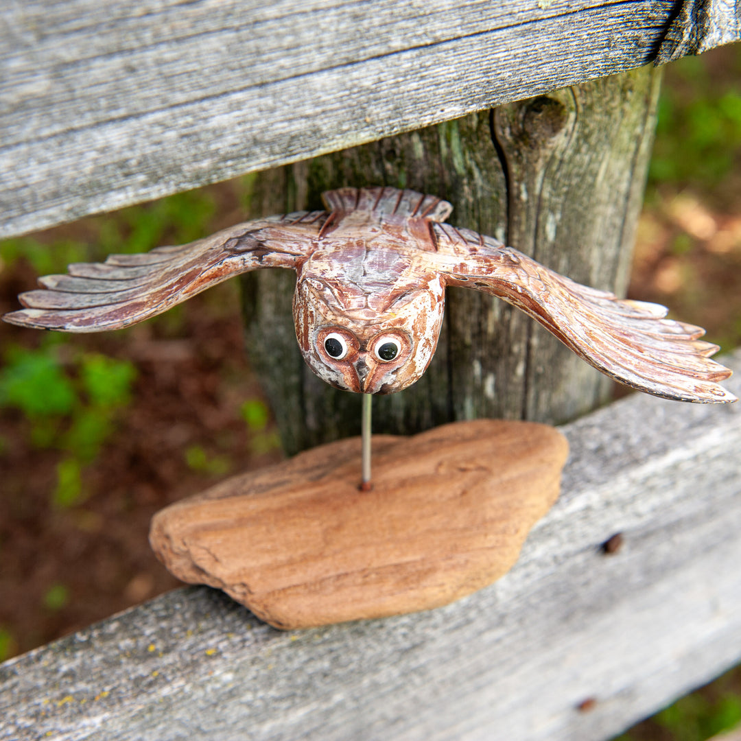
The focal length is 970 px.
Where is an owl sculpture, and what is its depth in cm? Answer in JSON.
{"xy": [382, 296], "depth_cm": 33.2}
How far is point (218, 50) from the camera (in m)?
0.284
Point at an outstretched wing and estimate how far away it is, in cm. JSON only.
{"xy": [590, 320], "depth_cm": 35.3}
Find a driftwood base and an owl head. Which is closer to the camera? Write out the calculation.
Driftwood base: at (375, 532), depth ≈ 41.0 cm
Owl head: at (368, 332), depth ≈ 33.2 cm
Compare the depths: 33.2 < 41.0
Closer: owl head
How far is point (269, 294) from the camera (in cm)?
46.8
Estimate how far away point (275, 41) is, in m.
0.287
